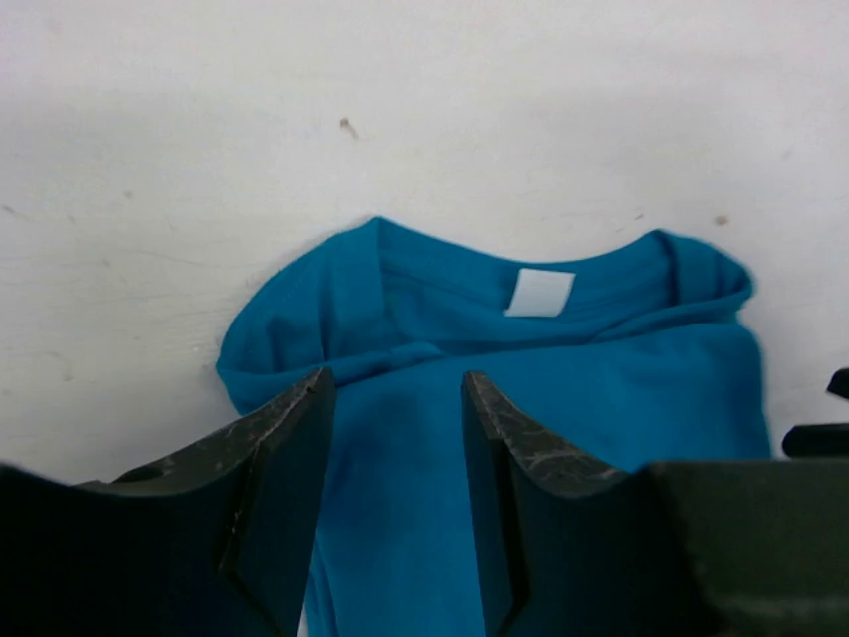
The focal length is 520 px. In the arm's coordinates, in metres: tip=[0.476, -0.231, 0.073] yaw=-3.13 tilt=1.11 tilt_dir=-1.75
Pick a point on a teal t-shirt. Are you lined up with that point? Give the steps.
Teal t-shirt: pixel (557, 385)
Where the gripper would land if it went straight down: (363, 389)
Error right in the picture ≈ 0.076 m
Error up in the picture ≈ 0.003 m
Picture right, in the arm's axes = (cos(yaw), sin(yaw)) = (cos(-3.13), sin(-3.13)) = (-1.000, -0.012)
Picture up, in the arm's axes = (-sin(yaw), cos(yaw)) = (0.012, -1.000)
Move = error right × picture right + error up × picture up = 0.076 × (-1.000, -0.012) + 0.003 × (0.012, -1.000) = (-0.076, -0.004) m
Goal = tip + move = (0.476, -0.231) + (-0.076, -0.004) = (0.400, -0.235) m
Length of the move = √((-0.076)² + (-0.004)²) = 0.076 m
Lined up (within 0.02 m)? 0.076 ≥ 0.02, so no
